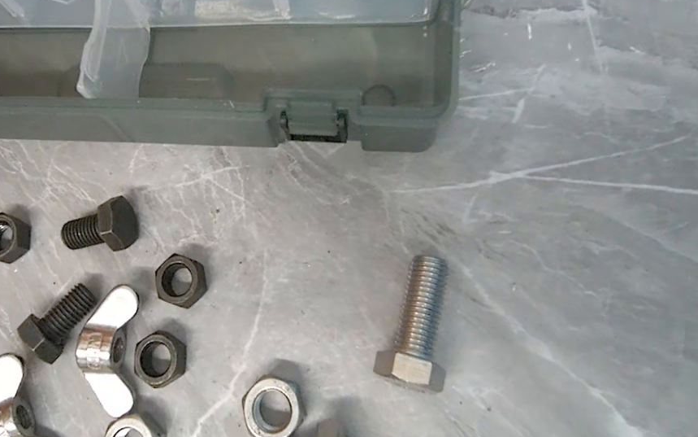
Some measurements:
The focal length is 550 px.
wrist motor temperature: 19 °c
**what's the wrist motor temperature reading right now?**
19 °c

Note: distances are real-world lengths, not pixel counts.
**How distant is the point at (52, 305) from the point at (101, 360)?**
47 millimetres

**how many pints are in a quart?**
there are 2 pints in a quart.

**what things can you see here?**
bolts, nuts, wing nuts and a plastic case

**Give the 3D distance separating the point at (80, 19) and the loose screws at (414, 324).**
221 millimetres

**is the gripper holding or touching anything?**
no gripper visible, so can't tell

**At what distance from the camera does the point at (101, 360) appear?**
225 millimetres

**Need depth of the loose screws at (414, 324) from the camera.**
226 millimetres

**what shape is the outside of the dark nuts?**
they're hexagonal on the outside.

